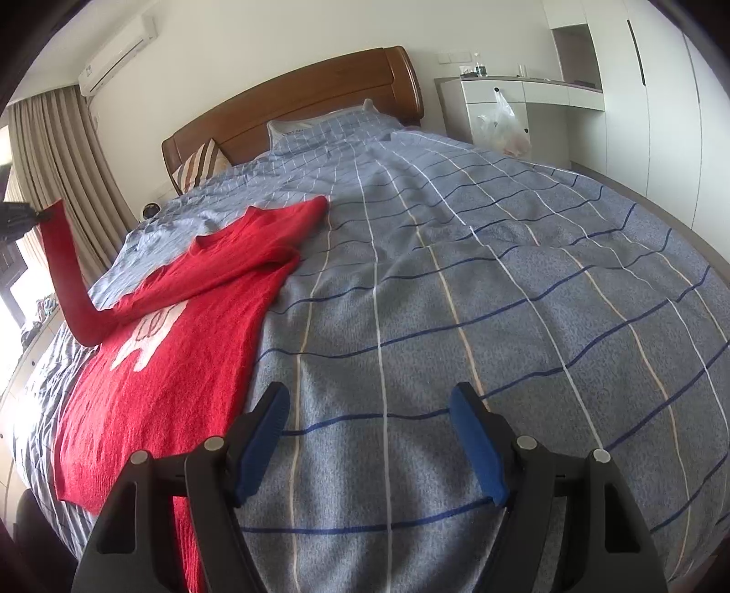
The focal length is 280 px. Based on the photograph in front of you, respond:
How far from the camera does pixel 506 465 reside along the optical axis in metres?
0.06

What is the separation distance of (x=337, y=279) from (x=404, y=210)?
0.496 feet

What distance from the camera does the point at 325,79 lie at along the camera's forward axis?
1.28 meters

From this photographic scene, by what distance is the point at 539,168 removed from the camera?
299 millimetres

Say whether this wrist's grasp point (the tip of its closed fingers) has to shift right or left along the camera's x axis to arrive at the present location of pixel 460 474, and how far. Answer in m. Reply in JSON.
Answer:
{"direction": "right", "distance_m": 0.035}

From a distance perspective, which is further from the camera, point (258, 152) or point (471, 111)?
point (258, 152)

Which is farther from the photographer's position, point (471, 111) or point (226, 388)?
point (471, 111)

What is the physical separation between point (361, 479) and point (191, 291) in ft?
0.94

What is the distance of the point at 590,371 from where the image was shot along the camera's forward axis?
0.10 meters

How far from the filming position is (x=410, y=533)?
82 mm

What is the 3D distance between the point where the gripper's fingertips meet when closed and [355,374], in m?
0.02

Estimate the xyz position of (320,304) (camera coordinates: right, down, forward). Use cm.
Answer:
(-3.5, -0.7, 20.0)

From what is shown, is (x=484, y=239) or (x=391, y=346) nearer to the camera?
(x=391, y=346)

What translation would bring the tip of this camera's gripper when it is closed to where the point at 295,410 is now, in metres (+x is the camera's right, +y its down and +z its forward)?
(-0.039, 0.014, 0.011)

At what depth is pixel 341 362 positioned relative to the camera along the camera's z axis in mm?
162

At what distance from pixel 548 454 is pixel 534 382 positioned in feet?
0.20

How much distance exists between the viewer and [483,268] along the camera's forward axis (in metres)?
0.19

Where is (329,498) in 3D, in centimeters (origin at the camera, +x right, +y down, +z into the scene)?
(-1.7, 7.9, 10.1)

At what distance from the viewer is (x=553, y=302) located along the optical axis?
145 millimetres

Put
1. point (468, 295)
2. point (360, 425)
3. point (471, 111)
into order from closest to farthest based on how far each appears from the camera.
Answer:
point (360, 425), point (468, 295), point (471, 111)

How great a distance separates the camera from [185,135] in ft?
4.49

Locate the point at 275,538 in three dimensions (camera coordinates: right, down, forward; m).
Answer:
(-0.043, 0.104, 0.094)

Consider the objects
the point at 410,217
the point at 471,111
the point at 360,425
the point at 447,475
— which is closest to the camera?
the point at 447,475

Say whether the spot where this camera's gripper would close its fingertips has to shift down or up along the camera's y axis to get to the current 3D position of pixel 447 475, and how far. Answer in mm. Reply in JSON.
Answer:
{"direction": "down", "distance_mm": 27}

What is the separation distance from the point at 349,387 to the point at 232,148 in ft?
6.50

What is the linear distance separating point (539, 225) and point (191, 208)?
1.35 meters
